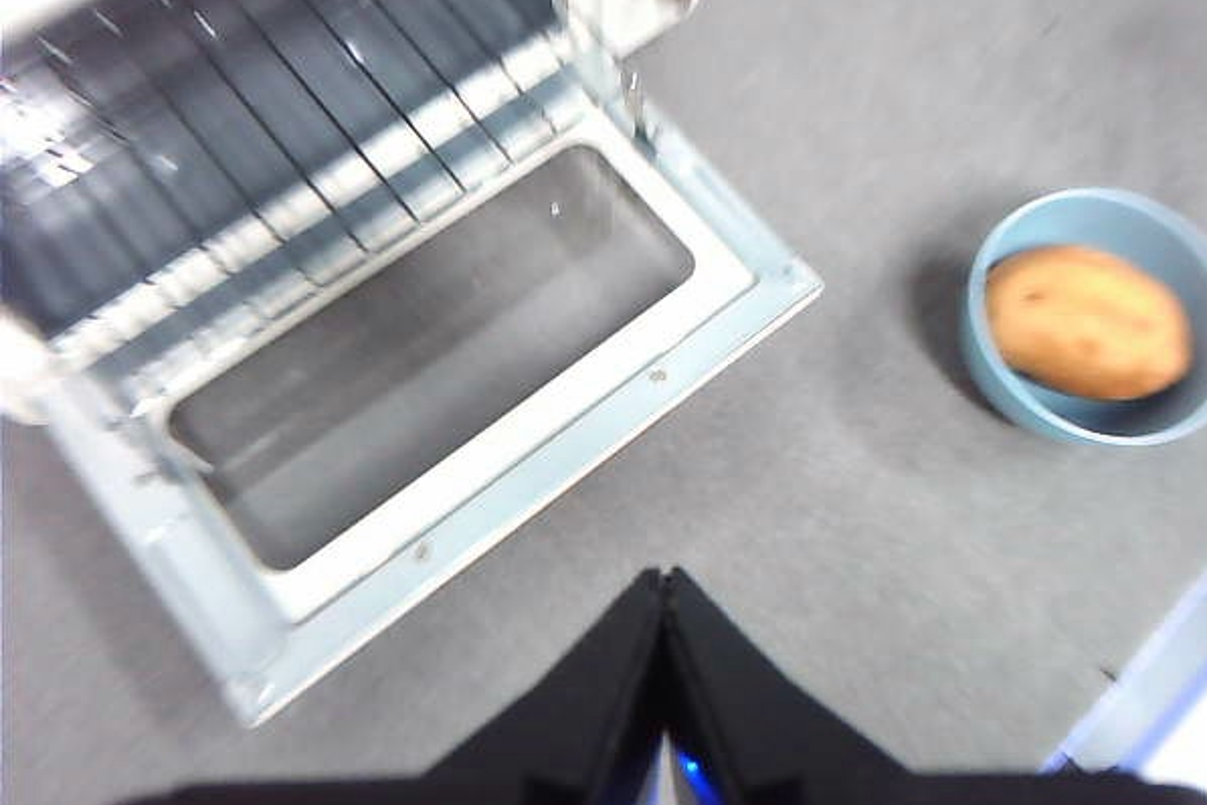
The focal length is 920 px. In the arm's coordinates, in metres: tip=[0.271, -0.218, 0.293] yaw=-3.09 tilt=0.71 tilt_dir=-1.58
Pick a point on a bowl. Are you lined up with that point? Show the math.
Bowl: at (1121, 221)
Where the gripper would land if lowered vertically: (633, 714)
Gap right in the image ≈ 0.224 m
Gap up in the image ≈ 0.215 m
Image right, in the arm's axes = (cos(yaw), sin(yaw)) = (cos(-3.09), sin(-3.09)) = (-0.999, -0.052)
Image up, in the arm's axes = (-sin(yaw), cos(yaw)) = (0.052, -0.999)
Move = gap right · image right + gap up · image up = 0.224 · (-0.999, -0.052) + 0.215 · (0.052, -0.999) = (-0.213, -0.226) m
Target = tip + move = (0.271, -0.218) + (-0.213, -0.226) = (0.058, -0.444) m
Distance to move = √((-0.213)² + (-0.226)²) = 0.311 m
Lined up (within 0.02 m)? 0.311 ≥ 0.02, so no
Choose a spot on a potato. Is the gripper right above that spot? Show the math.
Potato: at (1084, 322)
Where the gripper would land if lowered vertically: (633, 714)
Gap right in the image ≈ 0.196 m
Gap up in the image ≈ 0.160 m
Image right, in the arm's axes = (cos(yaw), sin(yaw)) = (cos(-3.09), sin(-3.09)) = (-0.999, -0.052)
Image up, in the arm's axes = (-sin(yaw), cos(yaw)) = (0.052, -0.999)
Move = gap right · image right + gap up · image up = 0.196 · (-0.999, -0.052) + 0.160 · (0.052, -0.999) = (-0.187, -0.170) m
Target = tip + move = (0.271, -0.218) + (-0.187, -0.170) = (0.084, -0.388) m
Distance to move = √((-0.187)² + (-0.170)²) = 0.253 m
Lined up (within 0.02 m)? 0.253 ≥ 0.02, so no
